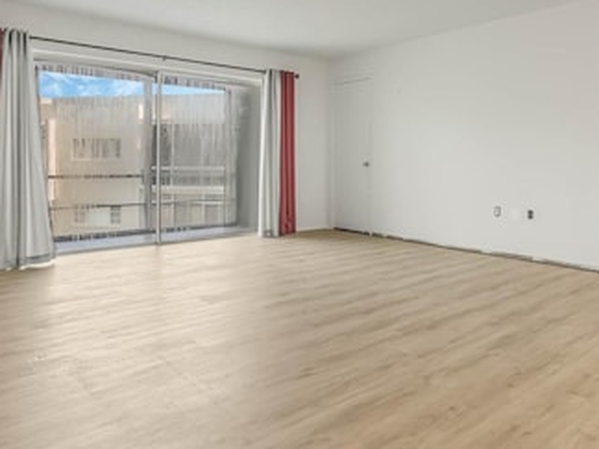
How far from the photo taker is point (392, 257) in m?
5.39

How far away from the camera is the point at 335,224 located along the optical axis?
7822 millimetres

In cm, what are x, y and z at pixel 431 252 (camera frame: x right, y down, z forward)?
(156, 31, 565)

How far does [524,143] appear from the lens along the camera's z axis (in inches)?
193

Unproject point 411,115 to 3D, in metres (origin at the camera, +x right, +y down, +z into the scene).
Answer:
(1.49, -1.45, 6.26)

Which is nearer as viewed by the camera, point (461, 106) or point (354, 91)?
point (461, 106)

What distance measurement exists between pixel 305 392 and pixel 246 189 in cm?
553

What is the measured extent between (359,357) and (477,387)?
2.18 feet

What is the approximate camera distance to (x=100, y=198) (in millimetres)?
7184

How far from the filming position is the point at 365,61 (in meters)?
6.89

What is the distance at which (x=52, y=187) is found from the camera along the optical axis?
21.9ft

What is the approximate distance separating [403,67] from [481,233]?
8.03ft

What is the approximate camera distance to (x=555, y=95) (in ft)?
14.9

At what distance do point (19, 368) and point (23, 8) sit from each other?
4.06m

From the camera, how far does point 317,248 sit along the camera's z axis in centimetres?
612

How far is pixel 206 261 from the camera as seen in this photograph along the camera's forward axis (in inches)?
218

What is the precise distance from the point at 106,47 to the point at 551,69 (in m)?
4.85

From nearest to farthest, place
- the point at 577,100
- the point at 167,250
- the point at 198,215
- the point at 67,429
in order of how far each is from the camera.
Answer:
1. the point at 67,429
2. the point at 577,100
3. the point at 167,250
4. the point at 198,215

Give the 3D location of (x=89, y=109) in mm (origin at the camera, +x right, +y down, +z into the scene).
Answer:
(-2564, -1494, 6680)

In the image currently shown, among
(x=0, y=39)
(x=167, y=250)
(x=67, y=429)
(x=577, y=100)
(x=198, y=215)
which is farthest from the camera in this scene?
(x=198, y=215)

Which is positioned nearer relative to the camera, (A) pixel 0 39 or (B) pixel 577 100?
(B) pixel 577 100

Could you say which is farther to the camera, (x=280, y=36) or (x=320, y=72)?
(x=320, y=72)

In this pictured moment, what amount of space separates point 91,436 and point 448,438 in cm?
135
